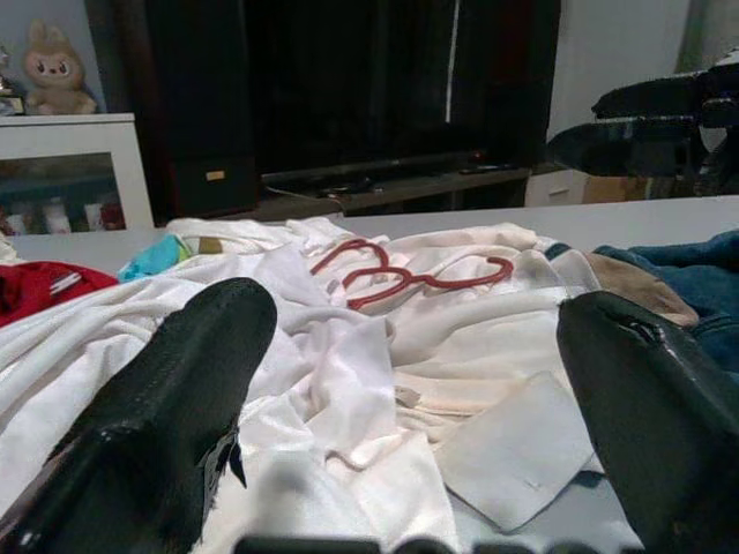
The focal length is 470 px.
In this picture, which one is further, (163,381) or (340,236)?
(340,236)

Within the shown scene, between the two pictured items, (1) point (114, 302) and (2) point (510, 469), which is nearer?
(2) point (510, 469)

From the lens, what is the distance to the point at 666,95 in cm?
21.5

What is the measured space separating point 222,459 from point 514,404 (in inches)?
7.26

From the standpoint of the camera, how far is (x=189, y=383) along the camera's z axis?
67 millimetres

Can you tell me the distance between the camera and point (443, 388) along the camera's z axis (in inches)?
11.02

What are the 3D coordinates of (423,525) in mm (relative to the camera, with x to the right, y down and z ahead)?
(21, 106, 197)

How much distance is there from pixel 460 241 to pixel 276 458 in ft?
1.140

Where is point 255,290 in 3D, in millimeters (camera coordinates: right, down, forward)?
(-25, 3, 99)

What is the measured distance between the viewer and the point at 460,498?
21.5cm

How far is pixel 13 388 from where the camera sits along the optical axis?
210 mm

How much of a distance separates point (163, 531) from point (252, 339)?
38 mm

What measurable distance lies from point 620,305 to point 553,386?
165 millimetres

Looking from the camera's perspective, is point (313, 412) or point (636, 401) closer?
point (636, 401)

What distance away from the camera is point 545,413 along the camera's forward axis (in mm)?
223

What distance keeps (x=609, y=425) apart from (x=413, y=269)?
356 millimetres

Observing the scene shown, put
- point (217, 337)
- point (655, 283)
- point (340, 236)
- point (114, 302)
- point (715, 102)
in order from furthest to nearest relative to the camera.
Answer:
point (340, 236) > point (655, 283) > point (114, 302) > point (715, 102) > point (217, 337)

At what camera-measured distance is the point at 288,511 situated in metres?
0.168

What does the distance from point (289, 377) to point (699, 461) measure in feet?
0.712

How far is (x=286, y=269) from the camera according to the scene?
1.048 ft

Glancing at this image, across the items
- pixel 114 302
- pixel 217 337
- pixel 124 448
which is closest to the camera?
pixel 124 448

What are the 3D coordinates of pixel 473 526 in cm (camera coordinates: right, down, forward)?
(4.4, 10.9, 20.3)

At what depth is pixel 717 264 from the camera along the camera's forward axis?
16.00 inches
